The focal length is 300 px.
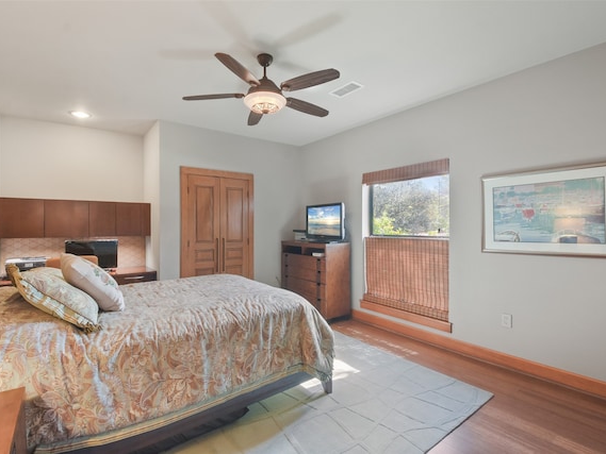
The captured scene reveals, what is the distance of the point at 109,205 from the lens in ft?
12.8

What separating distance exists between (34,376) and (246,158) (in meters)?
3.77

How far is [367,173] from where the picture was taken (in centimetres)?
412

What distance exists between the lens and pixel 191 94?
3042mm

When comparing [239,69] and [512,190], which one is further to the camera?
[512,190]

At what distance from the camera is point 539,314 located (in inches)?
105

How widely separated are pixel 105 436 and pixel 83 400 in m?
0.23

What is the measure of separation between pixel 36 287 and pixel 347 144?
153 inches

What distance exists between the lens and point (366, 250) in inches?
166

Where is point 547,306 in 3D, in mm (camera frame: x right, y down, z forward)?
(2105, 688, 2634)

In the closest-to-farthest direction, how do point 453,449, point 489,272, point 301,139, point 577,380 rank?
point 453,449 → point 577,380 → point 489,272 → point 301,139

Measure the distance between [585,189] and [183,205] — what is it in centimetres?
417

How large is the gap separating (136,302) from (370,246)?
2.97 metres

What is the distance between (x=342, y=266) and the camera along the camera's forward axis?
428 cm

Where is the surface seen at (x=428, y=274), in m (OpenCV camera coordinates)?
(1.45, 0.55, 3.49)

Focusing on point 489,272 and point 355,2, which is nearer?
point 355,2

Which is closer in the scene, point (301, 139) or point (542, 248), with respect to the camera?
point (542, 248)

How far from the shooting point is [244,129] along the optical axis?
167 inches

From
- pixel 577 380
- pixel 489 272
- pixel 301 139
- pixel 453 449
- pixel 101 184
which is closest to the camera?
pixel 453 449

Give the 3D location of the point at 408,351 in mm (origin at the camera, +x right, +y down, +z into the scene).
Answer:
(1125, 1337, 3228)

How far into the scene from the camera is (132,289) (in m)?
2.52

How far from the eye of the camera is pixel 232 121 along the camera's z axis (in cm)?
392

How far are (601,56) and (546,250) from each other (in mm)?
1555
